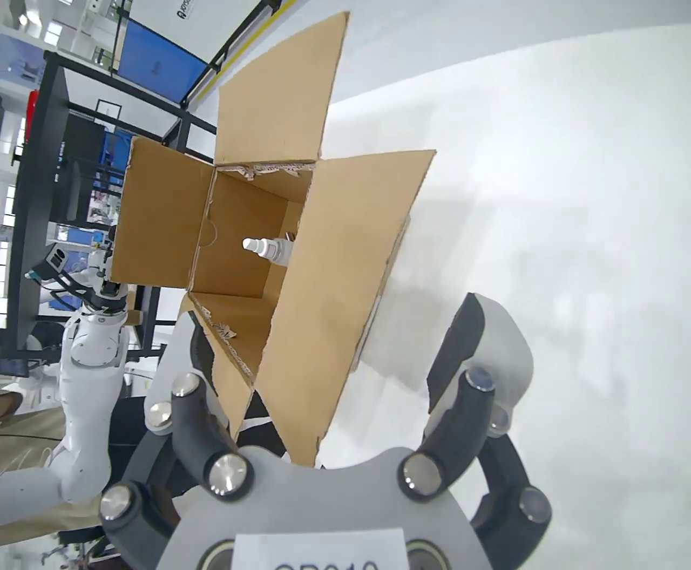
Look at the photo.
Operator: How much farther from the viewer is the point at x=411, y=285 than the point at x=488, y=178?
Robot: 5.3 centimetres.
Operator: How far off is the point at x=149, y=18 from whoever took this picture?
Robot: 234.3 centimetres.
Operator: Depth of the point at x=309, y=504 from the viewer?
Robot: 5.6 centimetres.
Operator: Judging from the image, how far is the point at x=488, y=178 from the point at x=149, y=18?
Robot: 389.7 centimetres.
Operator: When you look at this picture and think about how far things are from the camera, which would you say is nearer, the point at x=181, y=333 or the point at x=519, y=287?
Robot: The point at x=181, y=333.
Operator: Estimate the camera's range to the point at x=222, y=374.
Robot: 30.7 centimetres.
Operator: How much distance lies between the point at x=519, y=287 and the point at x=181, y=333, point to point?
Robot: 27.2 centimetres.
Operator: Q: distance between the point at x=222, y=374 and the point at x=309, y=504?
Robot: 28.9 centimetres.
